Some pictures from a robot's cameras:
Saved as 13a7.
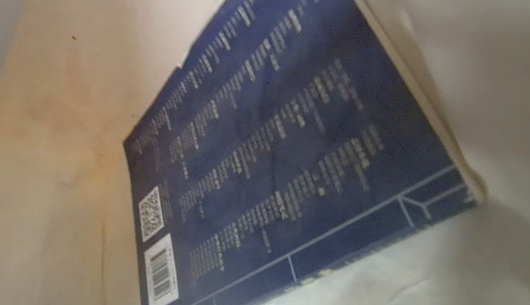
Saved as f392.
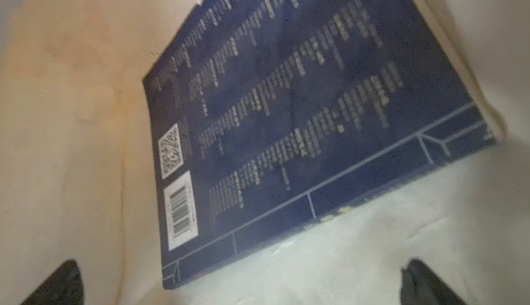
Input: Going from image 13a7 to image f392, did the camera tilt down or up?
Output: down
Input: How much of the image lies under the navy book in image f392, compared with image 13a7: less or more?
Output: more
